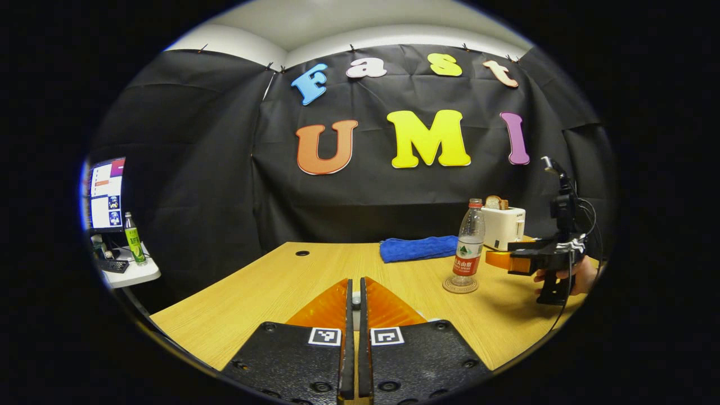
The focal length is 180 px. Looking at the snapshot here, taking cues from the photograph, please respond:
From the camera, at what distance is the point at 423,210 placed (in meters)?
0.710

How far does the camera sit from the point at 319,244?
76.2 cm

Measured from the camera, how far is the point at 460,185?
0.669 meters

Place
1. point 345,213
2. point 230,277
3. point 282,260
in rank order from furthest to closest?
point 345,213 > point 282,260 > point 230,277

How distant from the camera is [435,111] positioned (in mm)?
679

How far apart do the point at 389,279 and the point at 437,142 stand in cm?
64.8

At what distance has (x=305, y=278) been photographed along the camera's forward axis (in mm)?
432

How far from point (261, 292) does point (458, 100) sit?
3.771 feet

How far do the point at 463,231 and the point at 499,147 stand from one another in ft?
2.175

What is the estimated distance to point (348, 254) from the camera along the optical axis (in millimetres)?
626

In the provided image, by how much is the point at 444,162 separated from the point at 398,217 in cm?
33.2

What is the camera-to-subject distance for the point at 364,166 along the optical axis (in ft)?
2.510

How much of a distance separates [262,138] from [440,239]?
1.048 metres

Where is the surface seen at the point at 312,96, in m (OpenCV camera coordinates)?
(-0.272, -0.734, 0.845)

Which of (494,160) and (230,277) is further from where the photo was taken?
(494,160)

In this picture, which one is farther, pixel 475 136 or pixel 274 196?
pixel 274 196

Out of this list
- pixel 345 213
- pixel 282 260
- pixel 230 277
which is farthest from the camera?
pixel 345 213

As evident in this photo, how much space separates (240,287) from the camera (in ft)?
1.075

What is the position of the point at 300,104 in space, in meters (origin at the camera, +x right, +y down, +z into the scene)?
(-0.347, -0.687, 0.861)

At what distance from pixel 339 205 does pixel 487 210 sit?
60.3cm

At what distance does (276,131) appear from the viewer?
83.6 centimetres

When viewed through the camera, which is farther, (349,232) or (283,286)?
(349,232)

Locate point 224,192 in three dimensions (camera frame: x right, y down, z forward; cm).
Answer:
(-63.0, -7.5, 67.3)
